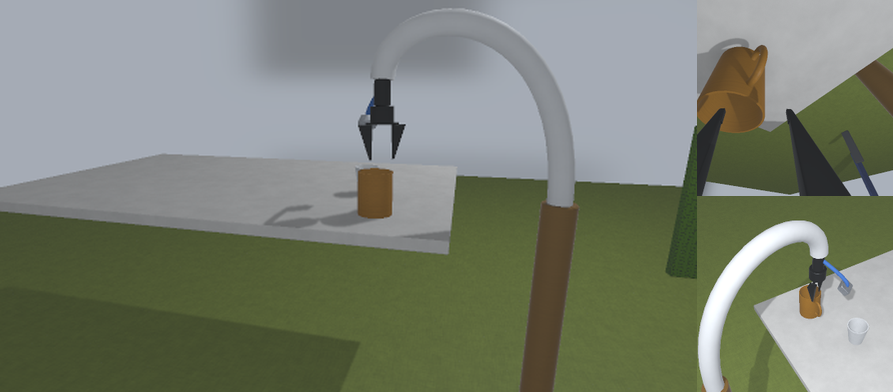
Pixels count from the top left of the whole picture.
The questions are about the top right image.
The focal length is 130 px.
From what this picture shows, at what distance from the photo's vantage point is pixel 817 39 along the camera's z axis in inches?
8.64

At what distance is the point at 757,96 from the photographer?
15.1 centimetres

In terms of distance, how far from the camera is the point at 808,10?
0.183 meters

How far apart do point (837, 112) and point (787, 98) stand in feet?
5.139

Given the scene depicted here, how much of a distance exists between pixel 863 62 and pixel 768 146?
2.267 m

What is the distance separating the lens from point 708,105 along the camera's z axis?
6.62 inches

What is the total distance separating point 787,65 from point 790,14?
0.288 feet

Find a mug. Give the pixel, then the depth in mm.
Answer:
(736,82), 137 mm

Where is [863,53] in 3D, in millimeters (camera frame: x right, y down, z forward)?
(117, -82, 259)

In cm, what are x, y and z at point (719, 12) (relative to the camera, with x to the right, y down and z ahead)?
(-10.9, -12.4, 15.4)

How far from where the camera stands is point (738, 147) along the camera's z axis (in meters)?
2.161

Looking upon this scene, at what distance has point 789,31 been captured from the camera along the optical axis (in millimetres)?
198

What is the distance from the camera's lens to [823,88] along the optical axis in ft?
1.007

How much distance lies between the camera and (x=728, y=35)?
17.9cm
